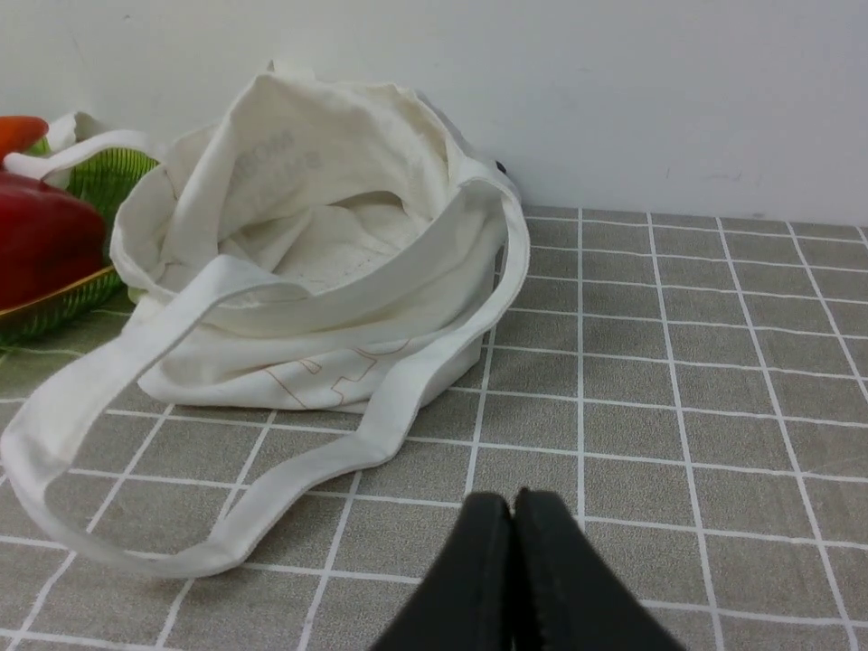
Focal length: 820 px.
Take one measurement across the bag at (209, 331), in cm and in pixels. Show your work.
Actual span ≈ 21.6 cm
Opposite edges: (32, 392), (525, 223)
Span in pixels = sqrt((525 - 32)^2 + (392 - 223)^2) = 521 px
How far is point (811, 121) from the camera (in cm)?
53.6
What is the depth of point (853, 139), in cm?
54.1
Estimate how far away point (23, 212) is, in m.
0.39
